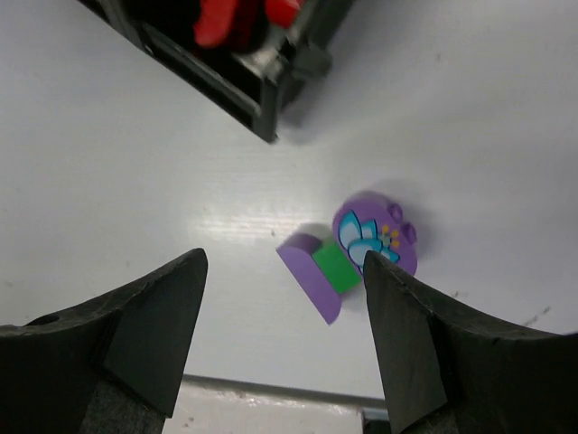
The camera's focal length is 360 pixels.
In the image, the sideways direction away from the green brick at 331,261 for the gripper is left.
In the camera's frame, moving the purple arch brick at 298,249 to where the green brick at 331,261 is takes 2.2cm right, 0.8cm down and 0.6cm back.
